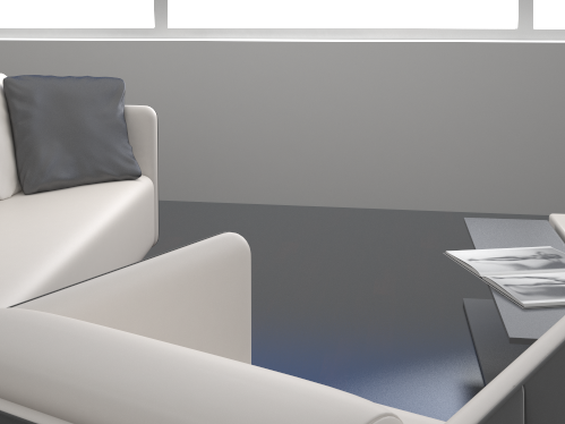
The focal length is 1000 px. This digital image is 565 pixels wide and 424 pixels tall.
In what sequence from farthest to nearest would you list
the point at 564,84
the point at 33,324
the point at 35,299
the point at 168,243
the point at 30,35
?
the point at 30,35, the point at 564,84, the point at 168,243, the point at 35,299, the point at 33,324

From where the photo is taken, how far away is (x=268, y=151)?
17.4 feet

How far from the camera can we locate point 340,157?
5272 millimetres

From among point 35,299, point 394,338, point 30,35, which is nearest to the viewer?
point 35,299

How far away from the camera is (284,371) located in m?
3.13

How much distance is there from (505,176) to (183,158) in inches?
65.7

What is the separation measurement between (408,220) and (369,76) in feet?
2.48

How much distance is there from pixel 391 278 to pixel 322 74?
1.48m

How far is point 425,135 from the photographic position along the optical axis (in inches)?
204

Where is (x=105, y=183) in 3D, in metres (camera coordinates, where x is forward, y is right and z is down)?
(3.95, -0.70, -0.11)

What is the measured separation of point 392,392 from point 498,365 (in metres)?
0.38

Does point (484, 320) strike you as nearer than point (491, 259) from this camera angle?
No

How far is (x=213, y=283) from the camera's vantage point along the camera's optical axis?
77.0 inches

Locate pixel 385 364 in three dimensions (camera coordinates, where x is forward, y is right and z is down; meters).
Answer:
(3.20, 0.31, 0.46)

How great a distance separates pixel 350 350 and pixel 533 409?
6.41 ft

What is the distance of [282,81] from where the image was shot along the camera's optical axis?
17.1ft

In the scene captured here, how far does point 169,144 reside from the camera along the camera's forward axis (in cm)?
538

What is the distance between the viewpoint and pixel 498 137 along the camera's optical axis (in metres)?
5.15

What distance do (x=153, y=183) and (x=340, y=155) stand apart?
1.38 metres

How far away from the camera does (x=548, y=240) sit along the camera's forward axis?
3.42 metres

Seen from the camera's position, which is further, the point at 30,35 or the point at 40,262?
the point at 30,35

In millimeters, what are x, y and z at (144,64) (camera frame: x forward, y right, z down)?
(5296, -742, -790)

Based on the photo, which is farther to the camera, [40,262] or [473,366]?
[473,366]
